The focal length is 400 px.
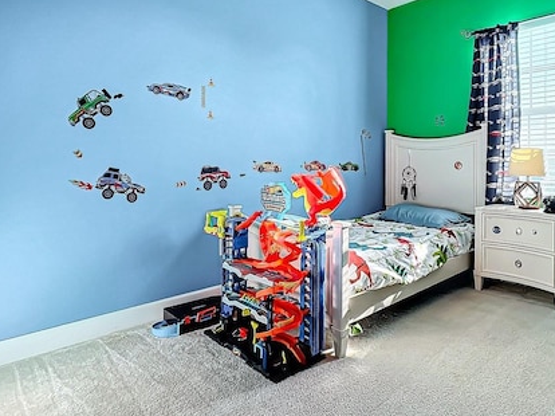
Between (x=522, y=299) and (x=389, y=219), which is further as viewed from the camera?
(x=389, y=219)

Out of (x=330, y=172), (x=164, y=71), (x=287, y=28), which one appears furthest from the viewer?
(x=287, y=28)

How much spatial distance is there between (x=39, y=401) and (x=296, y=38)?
3022 millimetres

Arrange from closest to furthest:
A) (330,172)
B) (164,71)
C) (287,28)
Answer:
(330,172) < (164,71) < (287,28)

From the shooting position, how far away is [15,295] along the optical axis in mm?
2470

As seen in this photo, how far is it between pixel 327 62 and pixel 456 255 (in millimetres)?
2126

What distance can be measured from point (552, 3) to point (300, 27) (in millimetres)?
2157

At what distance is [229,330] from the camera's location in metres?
2.66

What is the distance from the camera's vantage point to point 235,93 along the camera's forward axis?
10.3 ft

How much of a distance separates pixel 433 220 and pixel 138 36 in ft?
8.87

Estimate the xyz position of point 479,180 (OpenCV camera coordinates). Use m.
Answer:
(1.87, -0.26, 3.48)

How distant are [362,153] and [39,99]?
286cm

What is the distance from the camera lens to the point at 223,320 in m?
2.73

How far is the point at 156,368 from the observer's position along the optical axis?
7.62 feet

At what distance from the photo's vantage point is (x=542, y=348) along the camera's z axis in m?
2.24

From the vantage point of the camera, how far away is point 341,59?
3.85m

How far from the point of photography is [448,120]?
3.79 m

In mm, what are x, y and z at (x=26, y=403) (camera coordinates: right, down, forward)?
(-1113, 865, 2090)

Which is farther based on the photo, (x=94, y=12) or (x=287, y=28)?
(x=287, y=28)

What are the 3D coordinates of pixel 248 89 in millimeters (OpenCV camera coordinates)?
(-218, -967, 3215)

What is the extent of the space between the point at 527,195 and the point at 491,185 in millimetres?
458

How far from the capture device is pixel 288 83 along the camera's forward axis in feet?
11.4
